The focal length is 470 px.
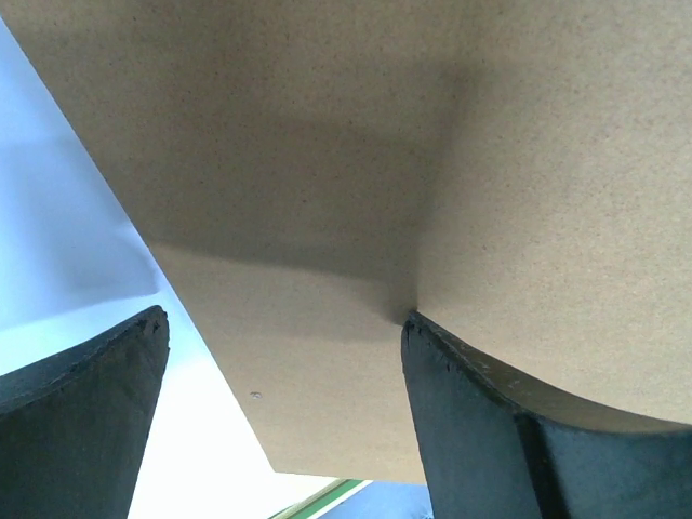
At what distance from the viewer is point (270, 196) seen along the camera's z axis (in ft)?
0.365

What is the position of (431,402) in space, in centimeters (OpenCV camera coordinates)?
(2.1, 3.5, 11.7)

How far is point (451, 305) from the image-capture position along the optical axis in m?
0.140

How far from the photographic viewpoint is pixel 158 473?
8.75 inches

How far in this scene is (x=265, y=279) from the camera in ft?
0.446

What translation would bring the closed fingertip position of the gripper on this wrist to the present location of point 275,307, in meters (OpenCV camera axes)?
(-0.003, -0.003, -0.001)

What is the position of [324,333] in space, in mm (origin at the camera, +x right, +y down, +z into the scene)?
(-7, 25, 158)

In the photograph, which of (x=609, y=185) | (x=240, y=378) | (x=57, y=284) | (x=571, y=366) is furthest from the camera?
(x=240, y=378)

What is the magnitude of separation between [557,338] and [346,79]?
108mm

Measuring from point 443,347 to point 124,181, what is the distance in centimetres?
8.5

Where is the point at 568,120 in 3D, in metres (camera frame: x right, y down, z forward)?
(0.040, -0.025, 0.088)

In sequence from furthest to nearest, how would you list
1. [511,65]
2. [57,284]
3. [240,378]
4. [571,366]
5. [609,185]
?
[240,378], [571,366], [57,284], [609,185], [511,65]

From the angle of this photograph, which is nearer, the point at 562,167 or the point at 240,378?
the point at 562,167

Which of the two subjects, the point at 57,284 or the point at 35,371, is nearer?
the point at 35,371

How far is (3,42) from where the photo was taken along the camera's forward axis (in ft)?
0.298

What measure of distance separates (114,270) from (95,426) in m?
0.062

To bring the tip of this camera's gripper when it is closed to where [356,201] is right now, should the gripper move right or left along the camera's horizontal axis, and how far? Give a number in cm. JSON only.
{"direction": "right", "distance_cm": 2.2}

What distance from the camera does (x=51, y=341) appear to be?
13.8 cm

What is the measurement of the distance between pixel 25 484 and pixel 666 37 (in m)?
0.122

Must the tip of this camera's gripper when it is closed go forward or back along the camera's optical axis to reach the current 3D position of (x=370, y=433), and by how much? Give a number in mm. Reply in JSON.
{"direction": "forward", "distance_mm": 82}

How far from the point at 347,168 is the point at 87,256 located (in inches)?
3.34

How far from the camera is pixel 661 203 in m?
0.104

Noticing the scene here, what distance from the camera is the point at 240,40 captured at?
0.081 metres

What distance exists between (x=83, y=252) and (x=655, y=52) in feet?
0.459

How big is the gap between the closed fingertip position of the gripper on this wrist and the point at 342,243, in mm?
38

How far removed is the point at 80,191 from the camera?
119 mm
